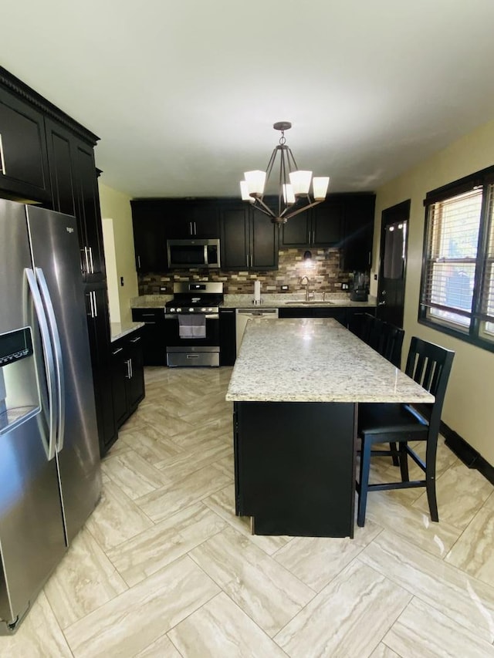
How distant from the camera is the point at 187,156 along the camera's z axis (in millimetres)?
2916

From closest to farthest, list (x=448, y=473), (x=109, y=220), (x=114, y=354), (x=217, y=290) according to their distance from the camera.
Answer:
(x=448, y=473) < (x=114, y=354) < (x=109, y=220) < (x=217, y=290)

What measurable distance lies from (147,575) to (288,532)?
2.34 ft

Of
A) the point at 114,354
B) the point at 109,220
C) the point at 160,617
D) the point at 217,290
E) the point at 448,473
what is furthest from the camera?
the point at 217,290

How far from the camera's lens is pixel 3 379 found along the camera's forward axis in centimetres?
141

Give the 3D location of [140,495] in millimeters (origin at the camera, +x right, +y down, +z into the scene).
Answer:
(-672, 1048, 2168)

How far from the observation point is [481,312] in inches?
96.3

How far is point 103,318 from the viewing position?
2.56 meters

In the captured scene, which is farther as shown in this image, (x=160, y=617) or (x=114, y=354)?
(x=114, y=354)

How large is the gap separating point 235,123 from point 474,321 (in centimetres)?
218

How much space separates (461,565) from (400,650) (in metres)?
0.57

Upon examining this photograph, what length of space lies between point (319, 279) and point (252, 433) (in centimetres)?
378

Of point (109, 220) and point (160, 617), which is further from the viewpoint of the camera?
point (109, 220)

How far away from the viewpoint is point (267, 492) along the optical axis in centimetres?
175

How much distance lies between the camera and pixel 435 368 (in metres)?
1.89

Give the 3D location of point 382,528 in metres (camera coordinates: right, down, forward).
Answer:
(0.73, 1.08, 1.85)

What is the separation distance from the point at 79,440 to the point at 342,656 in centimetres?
150

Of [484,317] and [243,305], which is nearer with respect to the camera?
[484,317]

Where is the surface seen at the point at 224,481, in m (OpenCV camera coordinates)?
(-0.15, 1.01, 2.28)

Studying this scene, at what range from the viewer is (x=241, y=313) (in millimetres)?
4719

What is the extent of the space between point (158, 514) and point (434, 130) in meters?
3.15

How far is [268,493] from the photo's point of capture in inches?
69.1

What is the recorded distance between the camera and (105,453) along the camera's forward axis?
2590mm
